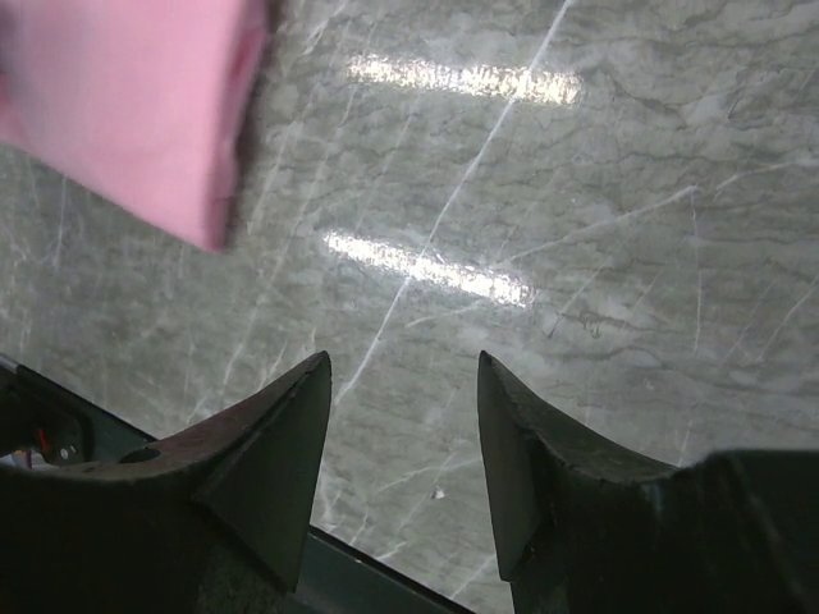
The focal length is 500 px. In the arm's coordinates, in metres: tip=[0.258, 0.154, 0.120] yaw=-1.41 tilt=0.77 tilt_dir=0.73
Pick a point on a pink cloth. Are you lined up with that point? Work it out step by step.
Pink cloth: pixel (123, 92)
Going straight down, the gripper lands at: (516, 292)
Error right in the image ≈ -0.245 m
Error up in the image ≈ 0.107 m
Image right, in the arm's axes = (cos(yaw), sin(yaw)) = (cos(-1.41), sin(-1.41)) = (0.160, -0.987)
Image up, in the arm's axes = (-sin(yaw), cos(yaw)) = (0.987, 0.160)
Move = error right · image right + error up · image up = -0.245 · (0.160, -0.987) + 0.107 · (0.987, 0.160) = (0.066, 0.259) m
Goal = tip + move = (0.258, 0.154) + (0.066, 0.259) = (0.324, 0.413) m
Length of the move = √(0.066² + 0.259²) = 0.267 m
Lined up (within 0.02 m)? 0.267 ≥ 0.02, so no
